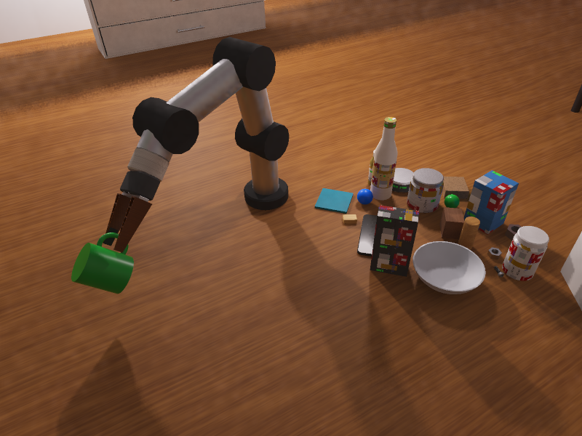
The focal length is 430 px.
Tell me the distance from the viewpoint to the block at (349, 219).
Approximately 1123 mm.
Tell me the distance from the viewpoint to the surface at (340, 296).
Approximately 941 mm.
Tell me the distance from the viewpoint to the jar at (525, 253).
Approximately 908 mm.
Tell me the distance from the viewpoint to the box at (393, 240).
Approximately 921 mm.
